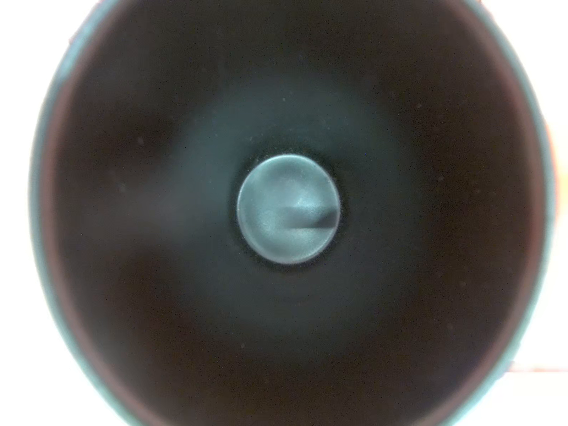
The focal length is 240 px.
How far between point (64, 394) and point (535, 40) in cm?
36.4

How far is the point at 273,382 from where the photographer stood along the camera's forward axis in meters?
0.064

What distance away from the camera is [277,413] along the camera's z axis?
0.188ft

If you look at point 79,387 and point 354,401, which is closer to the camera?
point 354,401

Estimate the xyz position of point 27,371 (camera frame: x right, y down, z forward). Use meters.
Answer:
(-0.149, 0.087, 0.146)

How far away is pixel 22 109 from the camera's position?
15.1cm

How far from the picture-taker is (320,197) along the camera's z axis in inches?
5.43

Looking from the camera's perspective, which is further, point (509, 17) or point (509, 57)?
point (509, 17)

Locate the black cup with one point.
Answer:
(288,210)

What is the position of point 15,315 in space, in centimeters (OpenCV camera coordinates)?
(-15.8, 5.6, 14.7)

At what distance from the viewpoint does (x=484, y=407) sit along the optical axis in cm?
14.4

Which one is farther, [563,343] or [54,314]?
[563,343]

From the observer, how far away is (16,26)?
0.152 metres

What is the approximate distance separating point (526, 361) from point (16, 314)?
0.313m

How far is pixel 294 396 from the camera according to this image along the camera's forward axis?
0.061 m

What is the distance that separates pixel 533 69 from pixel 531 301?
196mm

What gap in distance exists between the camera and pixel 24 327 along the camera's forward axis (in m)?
0.147
